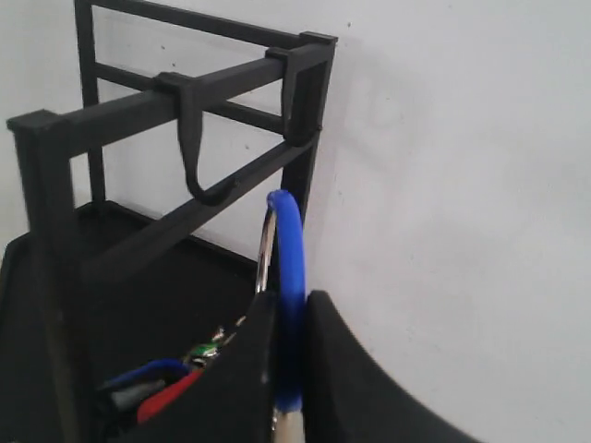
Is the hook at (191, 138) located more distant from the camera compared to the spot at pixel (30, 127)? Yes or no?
Yes

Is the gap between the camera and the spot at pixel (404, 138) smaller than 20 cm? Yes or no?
No

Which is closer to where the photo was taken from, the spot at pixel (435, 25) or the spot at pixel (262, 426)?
The spot at pixel (262, 426), I think.

